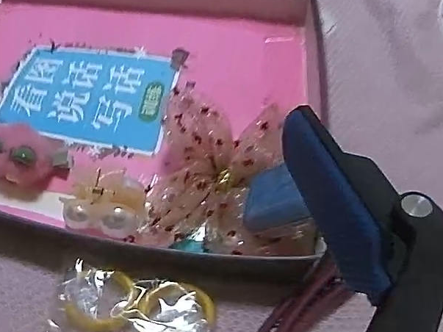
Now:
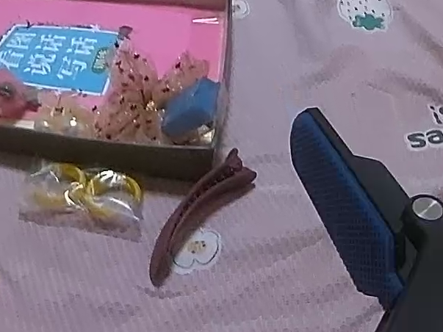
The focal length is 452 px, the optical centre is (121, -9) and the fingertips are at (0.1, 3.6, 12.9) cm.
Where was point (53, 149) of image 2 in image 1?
[93, 250]
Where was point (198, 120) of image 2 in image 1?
[294, 215]
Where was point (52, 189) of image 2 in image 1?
[92, 303]
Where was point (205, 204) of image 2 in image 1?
[298, 324]
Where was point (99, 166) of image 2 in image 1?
[157, 275]
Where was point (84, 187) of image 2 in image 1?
[136, 305]
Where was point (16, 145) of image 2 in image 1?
[42, 234]
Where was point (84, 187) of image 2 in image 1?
[137, 305]
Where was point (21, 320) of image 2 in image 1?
out of view
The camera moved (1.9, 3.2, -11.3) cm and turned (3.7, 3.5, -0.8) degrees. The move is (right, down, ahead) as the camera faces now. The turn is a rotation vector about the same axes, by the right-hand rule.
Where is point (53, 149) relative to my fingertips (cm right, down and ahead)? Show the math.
Same point in image 1: (93, 250)
Lens distortion: too large to triangulate
Depth ≈ 30.6 cm
Right of the camera ≈ -4.8 cm
Down from the camera ≈ 11.3 cm
From the fingertips = (right, down, depth) − fingertips = (-4.8, 11.3, 30.6) − (0.1, 3.6, 12.9) = (-4.9, 7.7, 17.7) cm
Would closing now pinch that exact spot? no
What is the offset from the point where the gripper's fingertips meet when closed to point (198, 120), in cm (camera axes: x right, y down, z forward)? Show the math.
Same point in image 1: (294, 215)
Lens distortion: too large to triangulate
Depth ≈ 29.0 cm
Right of the camera ≈ 5.1 cm
Down from the camera ≈ 8.6 cm
From the fingertips = (right, down, depth) − fingertips = (5.1, 8.6, 29.0) − (0.1, 3.6, 12.9) = (5.0, 5.0, 16.1) cm
Would closing now pinch that exact spot? no
